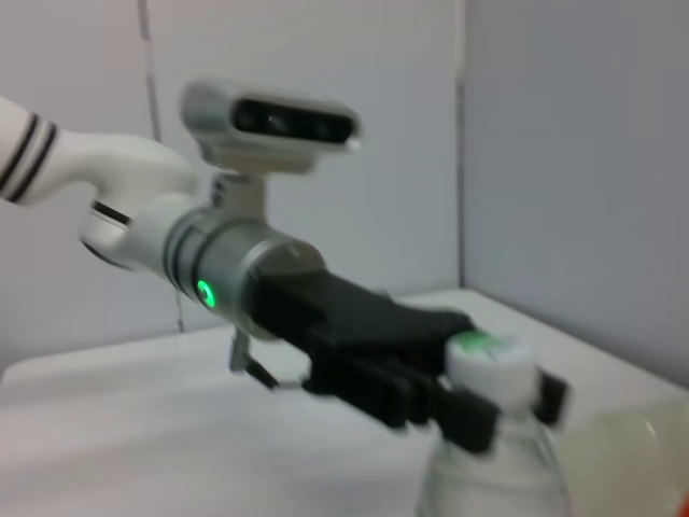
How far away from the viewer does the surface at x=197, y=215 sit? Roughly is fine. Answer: around 396 mm
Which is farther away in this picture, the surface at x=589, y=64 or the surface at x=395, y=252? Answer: the surface at x=395, y=252
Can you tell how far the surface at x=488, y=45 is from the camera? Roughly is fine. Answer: around 840 mm
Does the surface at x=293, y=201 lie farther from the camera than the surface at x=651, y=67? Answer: yep
